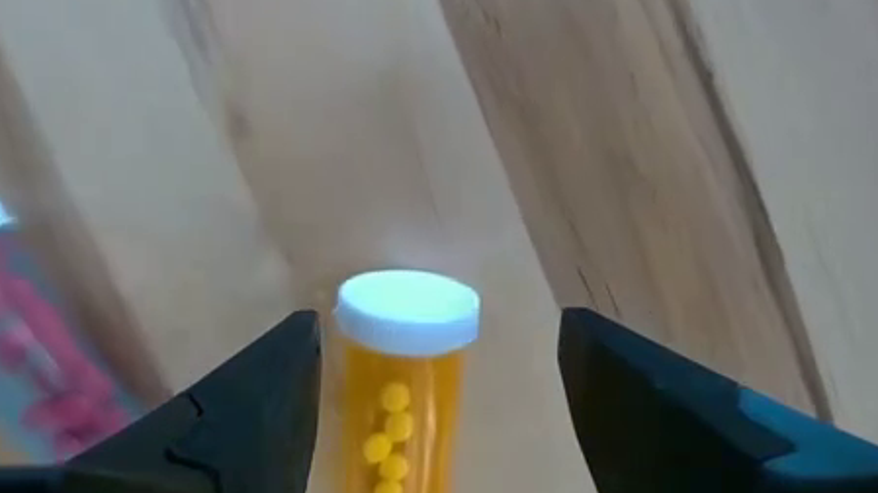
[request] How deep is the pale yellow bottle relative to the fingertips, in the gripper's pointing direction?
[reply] 1.3 cm
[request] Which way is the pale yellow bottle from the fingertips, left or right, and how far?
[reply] Left: 0.7 cm
